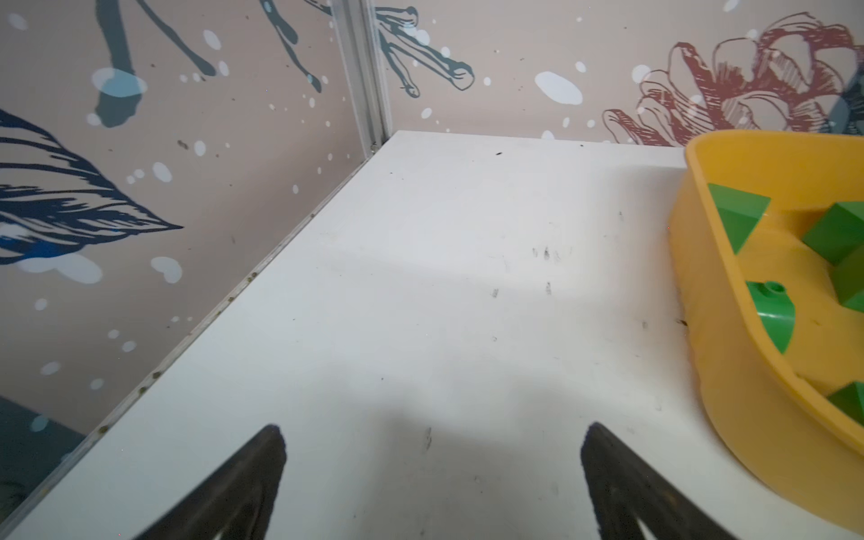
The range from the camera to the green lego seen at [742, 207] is 219 millimeters.
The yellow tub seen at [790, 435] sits 113 millimeters from the camera.
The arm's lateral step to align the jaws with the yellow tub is 135 millimeters right.
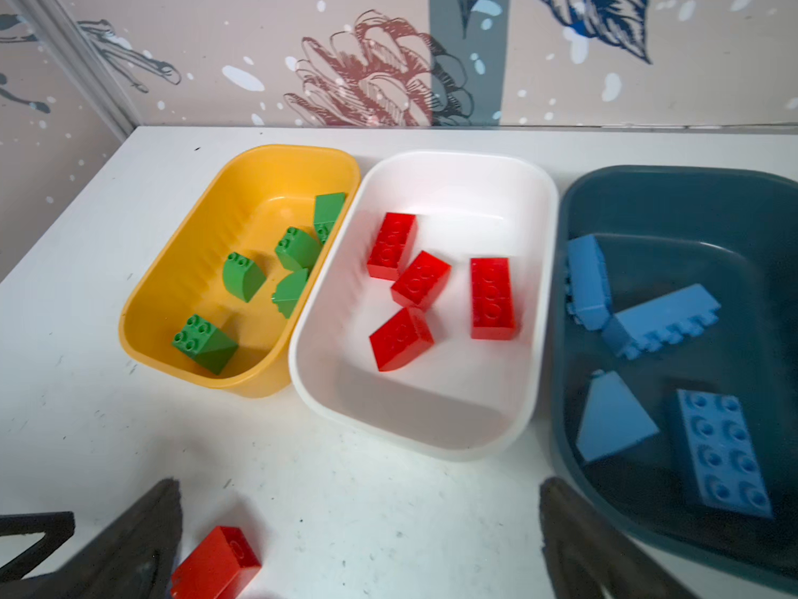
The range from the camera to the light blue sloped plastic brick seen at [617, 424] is 220 millimeters.
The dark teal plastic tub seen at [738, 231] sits 277 millimeters from the camera.
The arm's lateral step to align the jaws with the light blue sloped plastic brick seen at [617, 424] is 159 millimeters right.
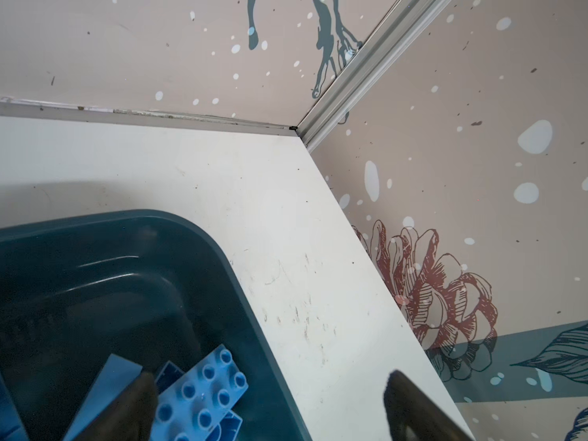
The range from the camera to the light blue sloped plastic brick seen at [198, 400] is 148 millimeters.
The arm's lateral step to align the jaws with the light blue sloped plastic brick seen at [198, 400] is 39 millimeters left.
